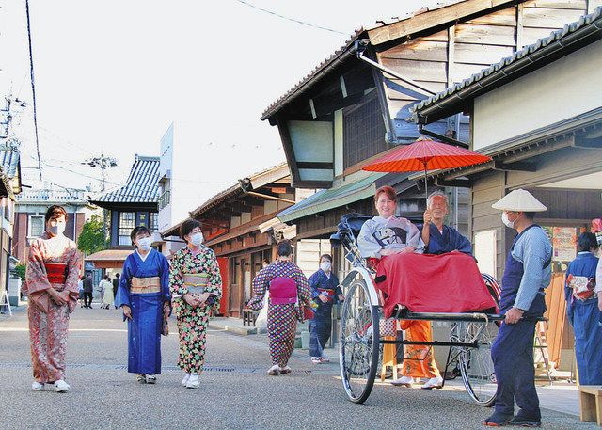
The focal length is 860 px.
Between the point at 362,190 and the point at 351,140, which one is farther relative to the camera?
the point at 351,140

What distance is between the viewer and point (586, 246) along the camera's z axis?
9.03 m

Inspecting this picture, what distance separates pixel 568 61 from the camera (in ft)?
32.9

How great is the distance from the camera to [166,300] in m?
10.1

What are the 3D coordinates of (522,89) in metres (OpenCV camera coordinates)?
(2.88, -1.62, 11.11)

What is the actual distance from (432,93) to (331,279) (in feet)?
11.9

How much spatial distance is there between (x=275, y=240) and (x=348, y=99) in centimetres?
715

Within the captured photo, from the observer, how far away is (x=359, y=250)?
884 centimetres

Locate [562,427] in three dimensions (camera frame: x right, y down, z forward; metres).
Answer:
(2.11, 1.71, 6.88)

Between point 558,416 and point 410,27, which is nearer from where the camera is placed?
point 558,416

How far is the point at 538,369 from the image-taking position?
11.3 m

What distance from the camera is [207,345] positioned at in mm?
17531

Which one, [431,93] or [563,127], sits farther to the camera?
[431,93]

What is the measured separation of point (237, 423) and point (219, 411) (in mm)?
744

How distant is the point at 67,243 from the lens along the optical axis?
946cm

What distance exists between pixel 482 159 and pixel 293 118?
11061 millimetres

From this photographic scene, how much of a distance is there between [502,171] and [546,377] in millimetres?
2764

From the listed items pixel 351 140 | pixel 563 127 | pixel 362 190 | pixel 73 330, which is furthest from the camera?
pixel 73 330

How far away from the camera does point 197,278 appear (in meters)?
10.1

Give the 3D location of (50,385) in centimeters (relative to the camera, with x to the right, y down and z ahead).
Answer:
(-276, 187, 941)

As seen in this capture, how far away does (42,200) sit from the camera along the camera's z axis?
7812 cm

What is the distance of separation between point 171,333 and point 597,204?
42.8 feet

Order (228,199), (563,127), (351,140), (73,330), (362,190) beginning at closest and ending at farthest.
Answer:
1. (563,127)
2. (362,190)
3. (351,140)
4. (73,330)
5. (228,199)
